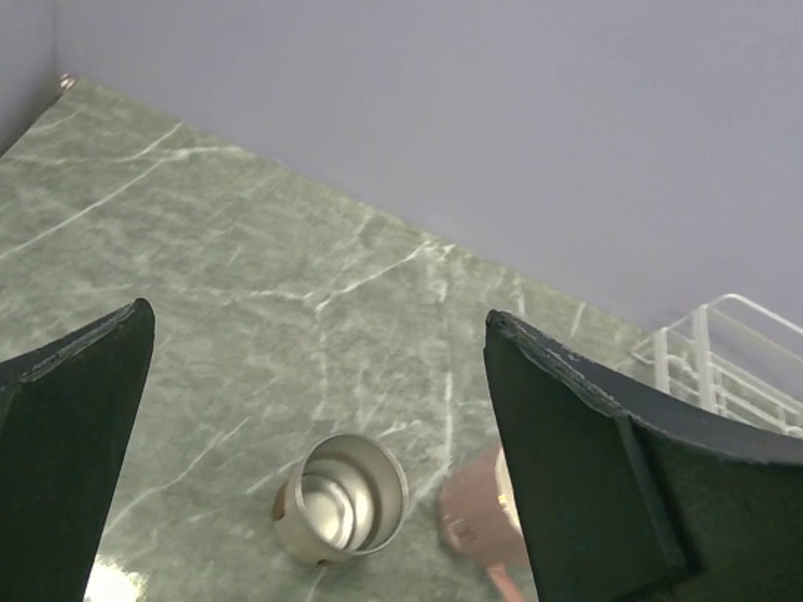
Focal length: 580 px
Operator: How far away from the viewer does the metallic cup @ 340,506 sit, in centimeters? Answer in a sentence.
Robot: In camera coordinates, the metallic cup @ 340,506 has a depth of 44.7 cm.
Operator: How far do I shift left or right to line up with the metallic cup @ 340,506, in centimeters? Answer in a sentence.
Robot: With respect to the gripper tips, the lateral displacement of the metallic cup @ 340,506 is 0.5 cm right.
